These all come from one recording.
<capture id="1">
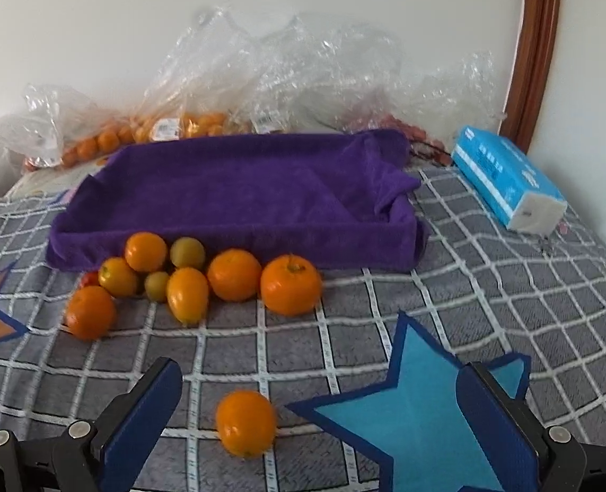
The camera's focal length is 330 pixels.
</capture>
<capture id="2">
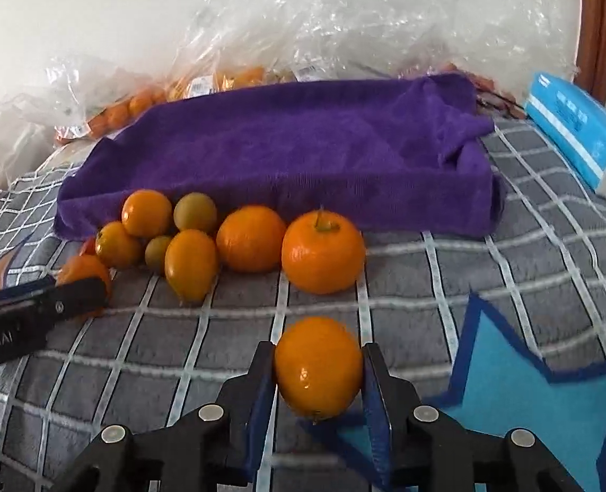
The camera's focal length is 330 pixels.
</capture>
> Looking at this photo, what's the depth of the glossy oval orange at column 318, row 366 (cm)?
Approx. 9.6 cm.
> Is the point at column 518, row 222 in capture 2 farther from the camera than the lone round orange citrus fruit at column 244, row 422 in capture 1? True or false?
True.
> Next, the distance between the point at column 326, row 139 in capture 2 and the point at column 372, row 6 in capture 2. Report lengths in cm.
Approx. 18.6 cm.
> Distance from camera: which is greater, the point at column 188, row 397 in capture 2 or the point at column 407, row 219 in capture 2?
The point at column 407, row 219 in capture 2.
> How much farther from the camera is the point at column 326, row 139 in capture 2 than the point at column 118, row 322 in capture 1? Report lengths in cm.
6.8 cm.
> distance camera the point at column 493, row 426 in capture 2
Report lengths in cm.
Approx. 10.3 cm.
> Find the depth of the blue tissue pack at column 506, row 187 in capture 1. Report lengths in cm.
Approx. 30.3 cm.
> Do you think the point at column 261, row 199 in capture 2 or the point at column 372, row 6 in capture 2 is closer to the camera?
The point at column 261, row 199 in capture 2.
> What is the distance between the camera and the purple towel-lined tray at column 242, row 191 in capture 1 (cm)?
Approx. 35.1 cm.
